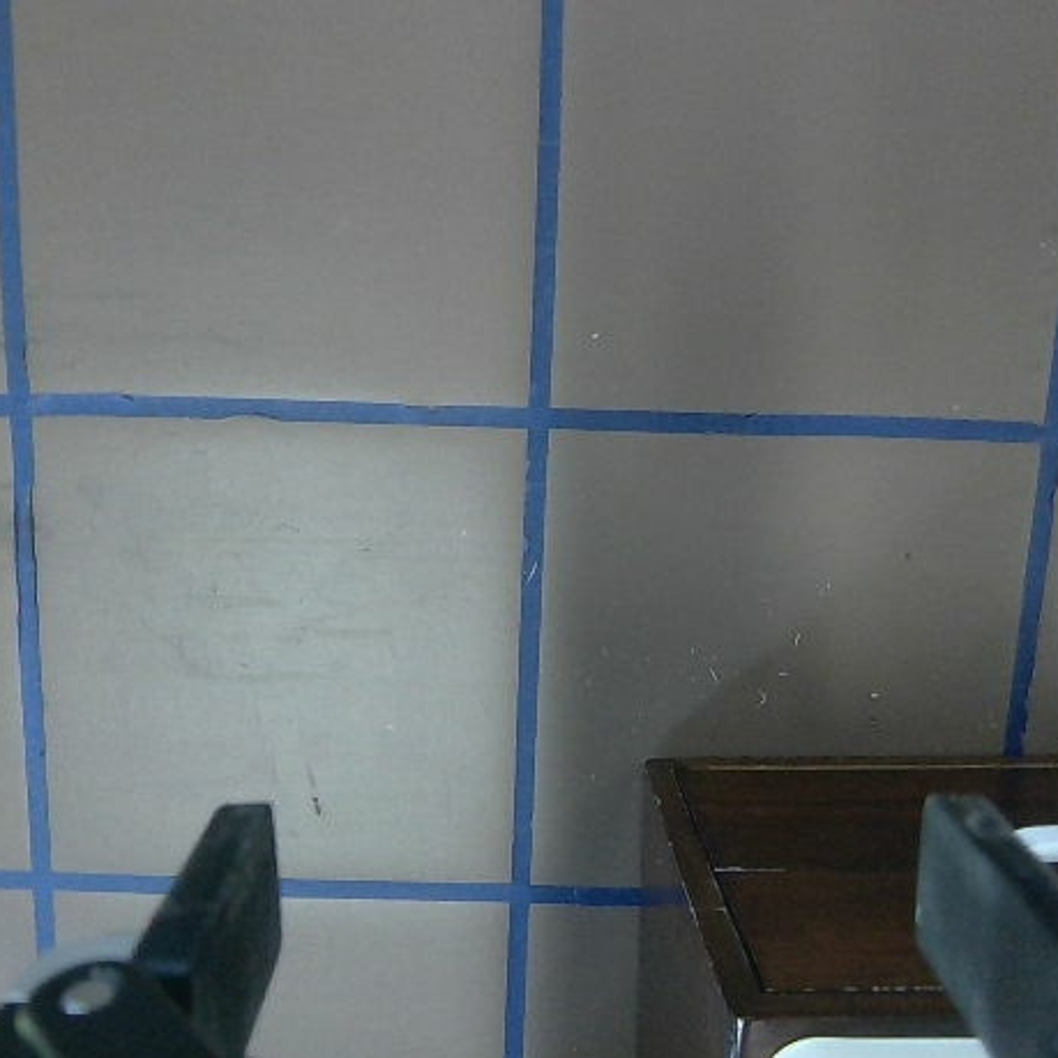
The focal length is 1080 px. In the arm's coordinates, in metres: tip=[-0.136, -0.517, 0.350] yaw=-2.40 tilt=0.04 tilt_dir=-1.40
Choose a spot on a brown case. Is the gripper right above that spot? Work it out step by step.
Brown case: at (849, 854)
Spot straight below the gripper: (545, 507)
Offset right in the picture ≈ 0.115 m
Offset up in the picture ≈ -0.124 m
Picture right, in the arm's axes = (cos(yaw), sin(yaw)) = (cos(-2.40), sin(-2.40)) = (-0.737, -0.675)
Picture up, in the arm's axes = (-sin(yaw), cos(yaw)) = (0.675, -0.737)
Move = offset right × picture right + offset up × picture up = 0.115 × (-0.737, -0.675) + (-0.124) × (0.675, -0.737) = (-0.168, 0.014) m
Target = tip + move = (-0.136, -0.517) + (-0.168, 0.014) = (-0.304, -0.503) m
Distance to move = √((-0.168)² + 0.014²) = 0.169 m
Lined up (within 0.02 m)? 0.169 ≥ 0.02, so no
